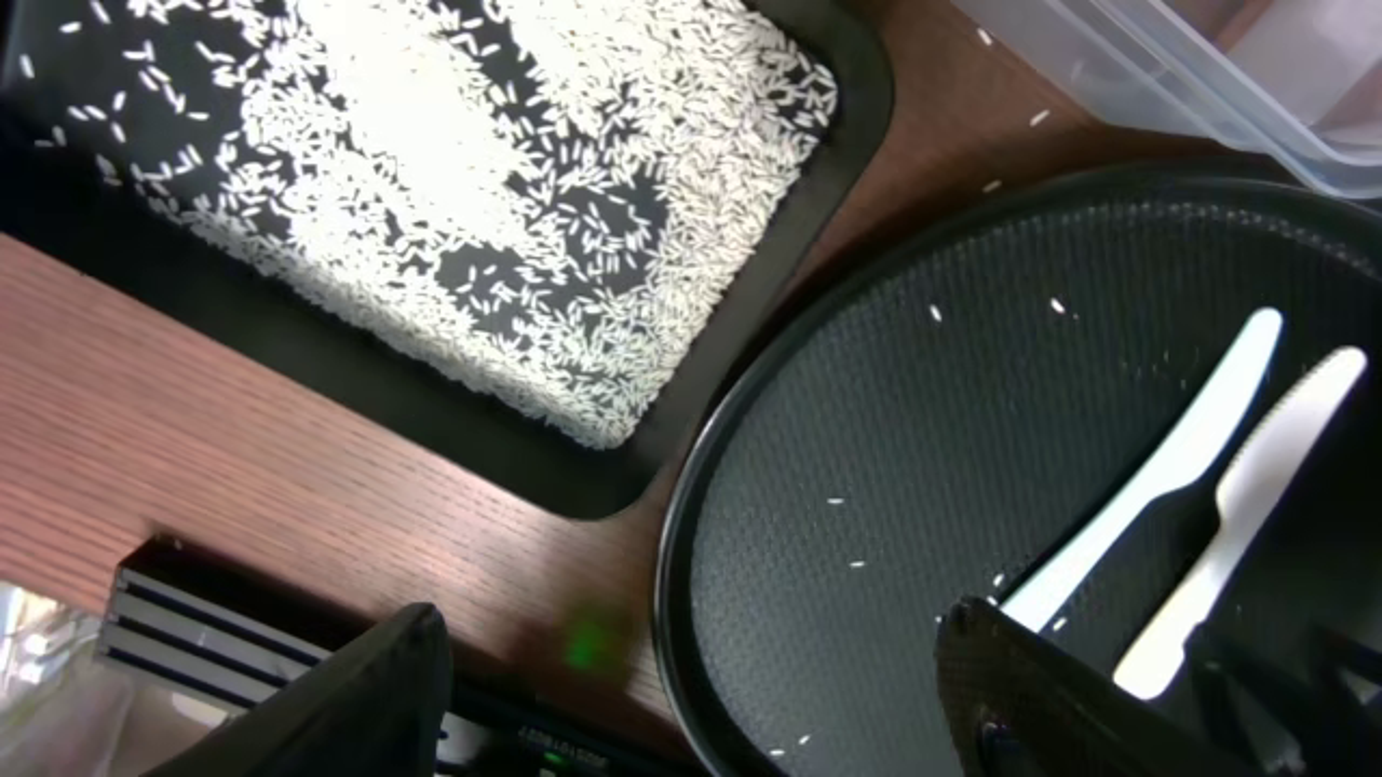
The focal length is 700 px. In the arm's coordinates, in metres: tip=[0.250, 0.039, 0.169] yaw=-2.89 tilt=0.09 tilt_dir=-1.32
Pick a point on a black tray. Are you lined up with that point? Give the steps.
Black tray: pixel (65, 214)
Where the gripper would land: (694, 309)
Offset right in the picture ≈ -0.218 m
Offset up in the picture ≈ 0.035 m
Picture right, in the arm's axes = (cos(yaw), sin(yaw)) = (cos(-2.89), sin(-2.89)) = (-0.969, -0.249)
Picture up, in the arm's axes = (-sin(yaw), cos(yaw)) = (0.249, -0.969)
Move = offset right * picture right + offset up * picture up = -0.218 * (-0.969, -0.249) + 0.035 * (0.249, -0.969) = (0.220, 0.020) m
New position = tip + move = (0.250, 0.039) + (0.220, 0.020) = (0.470, 0.059) m
Distance to move = sqrt(0.220^2 + 0.020^2) = 0.221 m
Lined up (within 0.02 m)? 0.221 >= 0.02, so no
